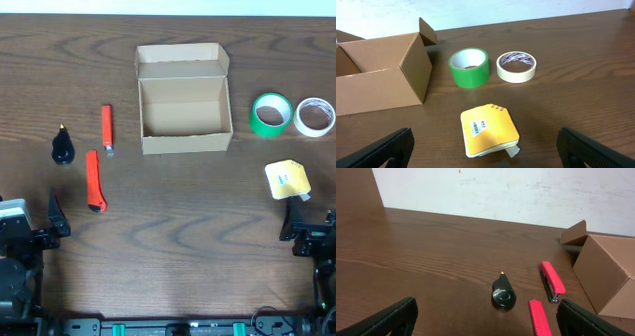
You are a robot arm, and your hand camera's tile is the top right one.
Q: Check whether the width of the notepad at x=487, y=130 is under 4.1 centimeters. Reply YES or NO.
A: NO
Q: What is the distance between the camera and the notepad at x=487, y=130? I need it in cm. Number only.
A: 23.3
